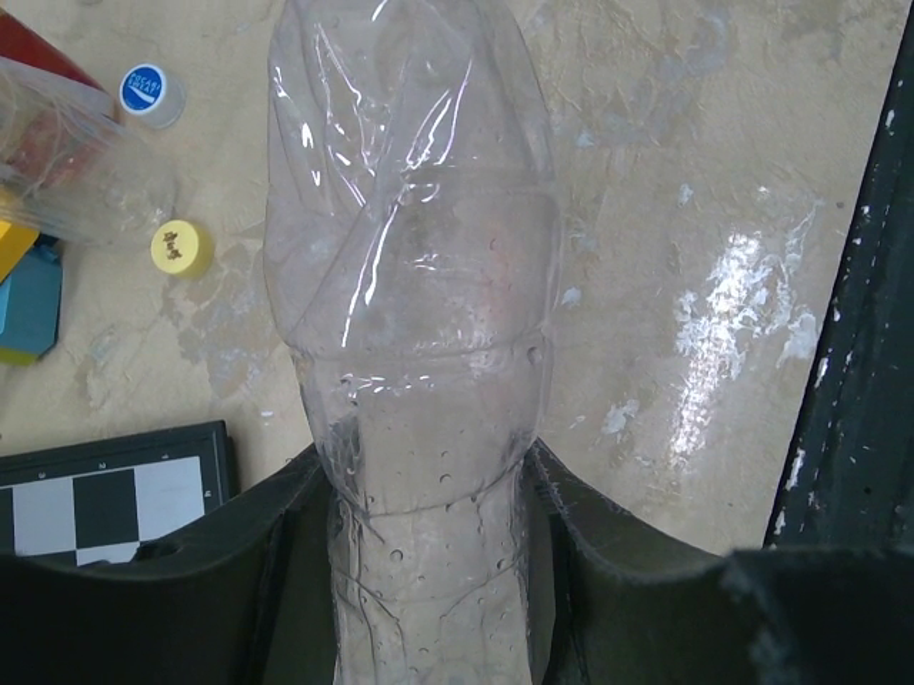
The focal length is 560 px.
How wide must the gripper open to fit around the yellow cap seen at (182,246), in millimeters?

About 32 millimeters.

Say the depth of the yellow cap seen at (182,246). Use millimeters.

About 288 millimeters.

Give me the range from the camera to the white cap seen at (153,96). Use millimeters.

About 296 millimeters.

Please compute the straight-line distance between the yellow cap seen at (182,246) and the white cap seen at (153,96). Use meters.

About 0.085 meters.

